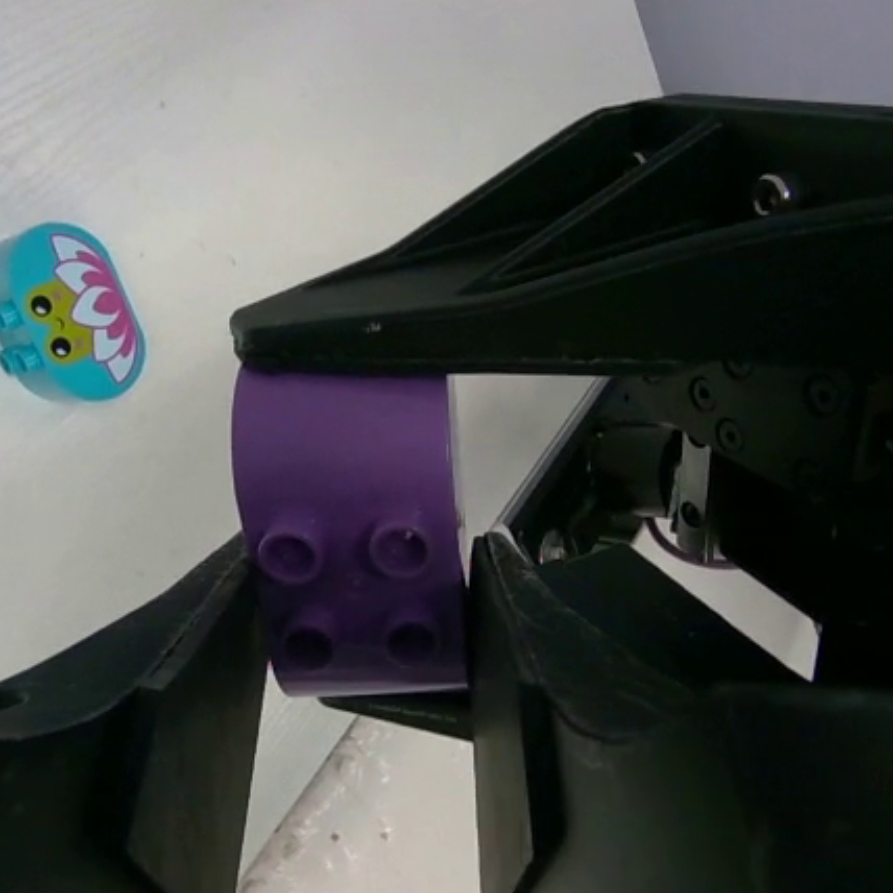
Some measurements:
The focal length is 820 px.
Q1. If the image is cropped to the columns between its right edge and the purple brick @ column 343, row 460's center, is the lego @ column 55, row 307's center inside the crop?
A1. no

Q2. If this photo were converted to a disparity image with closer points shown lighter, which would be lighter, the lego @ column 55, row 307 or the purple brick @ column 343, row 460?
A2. the purple brick

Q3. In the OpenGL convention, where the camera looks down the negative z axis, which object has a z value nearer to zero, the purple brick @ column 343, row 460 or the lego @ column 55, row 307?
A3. the purple brick

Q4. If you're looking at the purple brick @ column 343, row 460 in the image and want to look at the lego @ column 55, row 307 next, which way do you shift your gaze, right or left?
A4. left

